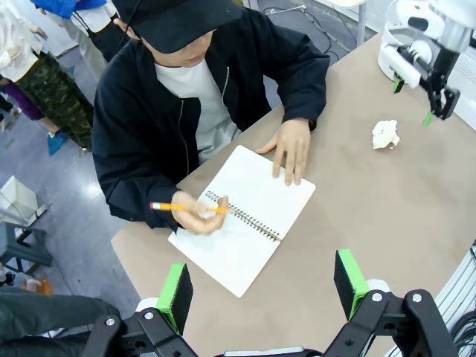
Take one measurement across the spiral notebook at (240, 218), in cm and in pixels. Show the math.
Physical span: about 25.3 cm
Edges: (203, 270), (272, 177)
Span in pixels = sqrt((272 - 203)^2 + (270 - 177)^2) = 116 px
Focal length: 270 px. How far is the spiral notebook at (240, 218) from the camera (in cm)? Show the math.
Depth = focal length * physical span / span in pixels = 270 * 25.3 / 116 = 58.9 cm
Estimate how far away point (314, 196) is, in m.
0.561
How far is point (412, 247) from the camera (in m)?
0.472
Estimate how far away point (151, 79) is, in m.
0.530
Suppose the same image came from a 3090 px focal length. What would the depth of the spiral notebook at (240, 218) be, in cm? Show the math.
Depth = focal length * physical span / span in pixels = 3090 * 25.3 / 116 = 673.9 cm
